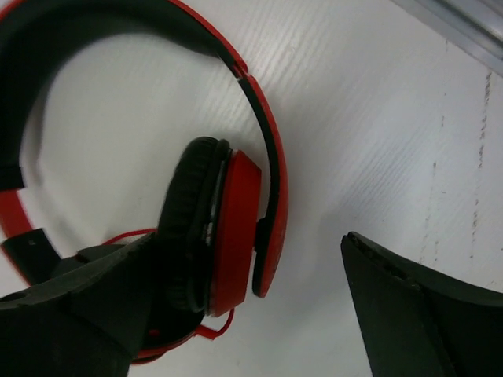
Putting the red-and-black headband at pixel [42, 31] and the headphones at pixel [208, 233] in a lunchbox without changing their sideways order in the image, on which side does the red-and-black headband at pixel [42, 31] end up: right or left?

left

Calling sorted(objects, key=lambda o: o.y) on pixel coordinates with y pointing down, which is first, the red-and-black headband at pixel [42, 31] or the headphones at pixel [208, 233]?

the red-and-black headband

Seen from the camera, does reaching the red earcup at pixel [236, 228] from its right put the hand between the red-and-black headband at pixel [42, 31] and the red earcup at pixel [236, 228]?

no

Turn the image upside down: which of the red earcup at pixel [236, 228] or the red-and-black headband at pixel [42, 31] would now appear lower?

the red-and-black headband

